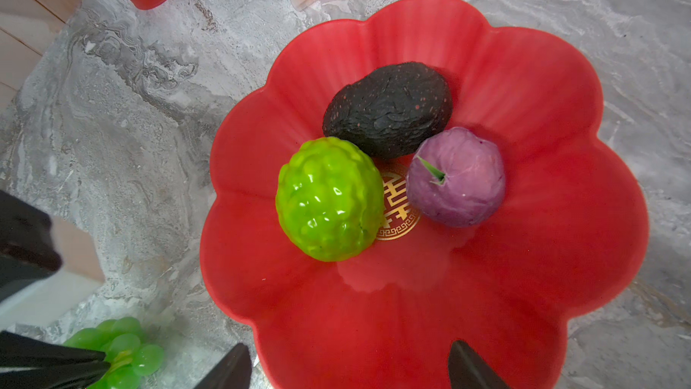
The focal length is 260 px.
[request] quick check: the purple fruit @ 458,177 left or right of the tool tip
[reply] Right
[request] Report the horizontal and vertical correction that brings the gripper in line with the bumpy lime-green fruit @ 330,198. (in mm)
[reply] Left: 13 millimetres and up: 31 millimetres
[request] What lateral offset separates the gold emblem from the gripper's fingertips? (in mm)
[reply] Right: 34 millimetres
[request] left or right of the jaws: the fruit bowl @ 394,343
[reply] Right
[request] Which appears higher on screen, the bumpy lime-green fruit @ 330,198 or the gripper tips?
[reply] The bumpy lime-green fruit @ 330,198
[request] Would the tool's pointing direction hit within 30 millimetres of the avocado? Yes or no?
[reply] No
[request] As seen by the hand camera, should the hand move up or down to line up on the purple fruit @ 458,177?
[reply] Up
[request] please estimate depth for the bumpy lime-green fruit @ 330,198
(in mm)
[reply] 141 millimetres
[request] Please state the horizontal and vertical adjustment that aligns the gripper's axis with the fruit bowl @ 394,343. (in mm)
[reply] Right: 25 millimetres and down: 46 millimetres
